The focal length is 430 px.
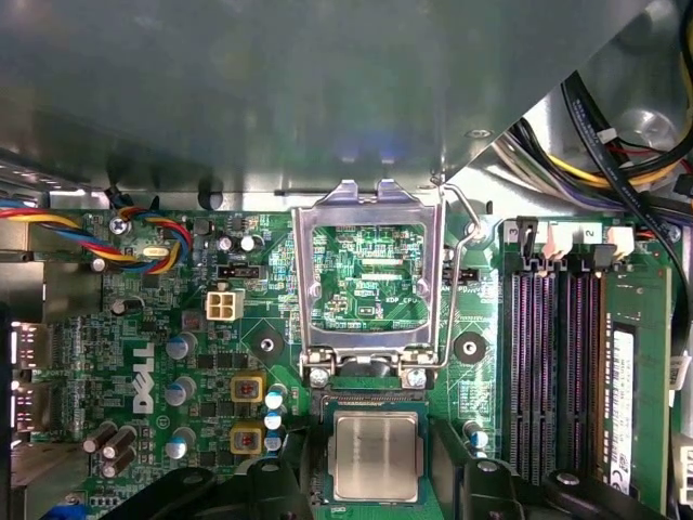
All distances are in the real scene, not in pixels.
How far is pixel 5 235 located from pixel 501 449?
0.602 ft

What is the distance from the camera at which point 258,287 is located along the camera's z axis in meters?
0.160

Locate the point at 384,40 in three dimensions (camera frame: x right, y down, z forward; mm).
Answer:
(5, -29, 55)

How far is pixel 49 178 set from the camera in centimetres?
14.4

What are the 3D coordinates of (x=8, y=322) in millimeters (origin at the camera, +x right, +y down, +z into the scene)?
(-85, 14, 106)

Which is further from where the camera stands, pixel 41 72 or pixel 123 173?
pixel 123 173

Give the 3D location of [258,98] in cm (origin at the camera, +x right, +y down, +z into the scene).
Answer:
(-1.5, -2.9, 7.4)

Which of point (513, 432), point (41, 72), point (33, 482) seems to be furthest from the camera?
point (513, 432)

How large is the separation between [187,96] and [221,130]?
1.9 centimetres

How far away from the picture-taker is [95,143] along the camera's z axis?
4.07 inches

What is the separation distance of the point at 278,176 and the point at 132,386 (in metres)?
0.097

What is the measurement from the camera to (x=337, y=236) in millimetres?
160

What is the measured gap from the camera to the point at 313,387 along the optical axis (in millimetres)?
158

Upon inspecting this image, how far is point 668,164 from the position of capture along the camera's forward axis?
14.6 centimetres

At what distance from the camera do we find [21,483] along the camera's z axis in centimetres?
12.7

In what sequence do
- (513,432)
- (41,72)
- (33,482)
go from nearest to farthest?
(41,72), (33,482), (513,432)

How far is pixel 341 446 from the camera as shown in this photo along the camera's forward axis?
15.3 centimetres

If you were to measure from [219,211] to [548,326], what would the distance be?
0.422 feet

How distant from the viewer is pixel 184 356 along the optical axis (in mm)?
154

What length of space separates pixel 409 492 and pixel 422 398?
3.4 centimetres

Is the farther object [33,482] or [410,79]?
[33,482]

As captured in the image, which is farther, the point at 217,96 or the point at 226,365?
the point at 226,365

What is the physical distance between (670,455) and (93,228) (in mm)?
211
